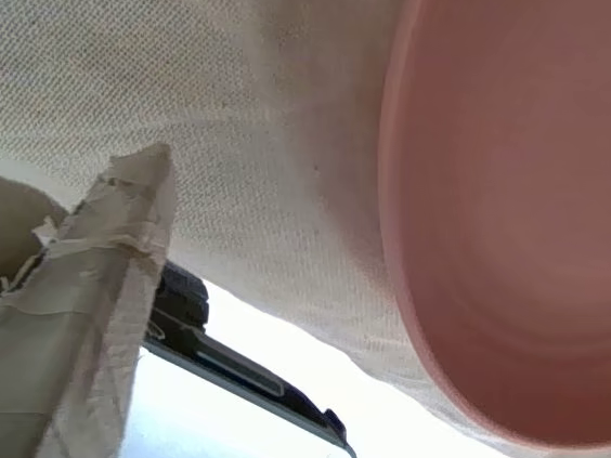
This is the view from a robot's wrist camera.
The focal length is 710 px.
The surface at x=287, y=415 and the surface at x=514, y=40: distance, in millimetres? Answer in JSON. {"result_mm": 396}
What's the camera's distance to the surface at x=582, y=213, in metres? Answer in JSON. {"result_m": 0.177}
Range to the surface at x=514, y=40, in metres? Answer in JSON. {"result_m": 0.146}
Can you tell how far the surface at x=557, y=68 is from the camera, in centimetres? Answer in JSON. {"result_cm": 15.4}
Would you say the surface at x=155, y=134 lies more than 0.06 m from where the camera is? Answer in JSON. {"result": true}
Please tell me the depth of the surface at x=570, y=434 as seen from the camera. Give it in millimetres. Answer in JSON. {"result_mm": 183}
